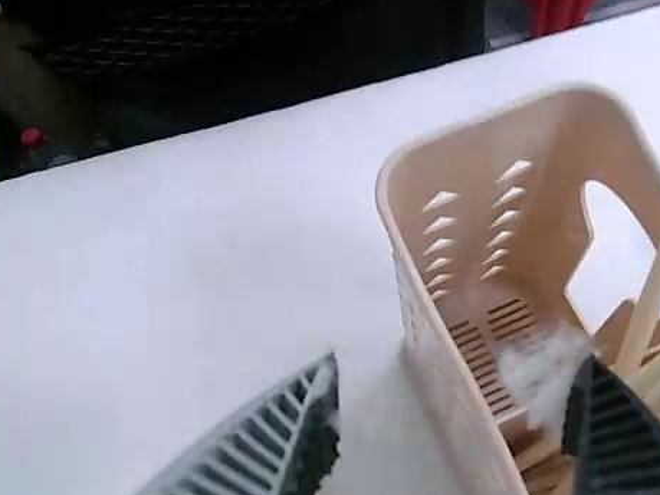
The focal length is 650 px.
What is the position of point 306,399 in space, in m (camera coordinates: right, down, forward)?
(-0.004, 0.027, 0.117)

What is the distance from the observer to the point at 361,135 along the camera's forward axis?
0.380m

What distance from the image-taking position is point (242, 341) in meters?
0.332

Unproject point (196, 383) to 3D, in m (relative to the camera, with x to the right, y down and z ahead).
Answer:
(-0.066, 0.067, 0.328)

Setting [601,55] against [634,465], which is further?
[601,55]

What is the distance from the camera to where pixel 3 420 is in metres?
0.334

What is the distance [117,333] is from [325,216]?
0.407 ft

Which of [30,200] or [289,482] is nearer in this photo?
[289,482]

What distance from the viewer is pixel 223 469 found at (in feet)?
0.328

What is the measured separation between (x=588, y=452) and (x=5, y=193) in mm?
371

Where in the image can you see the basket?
(478,248)

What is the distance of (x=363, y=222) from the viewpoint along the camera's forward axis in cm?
35.3

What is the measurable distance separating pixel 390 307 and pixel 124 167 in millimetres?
177

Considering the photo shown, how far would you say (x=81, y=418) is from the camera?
32.9 centimetres

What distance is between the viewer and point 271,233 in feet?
1.171

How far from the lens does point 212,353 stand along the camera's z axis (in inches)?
13.07

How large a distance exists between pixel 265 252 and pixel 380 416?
106 millimetres
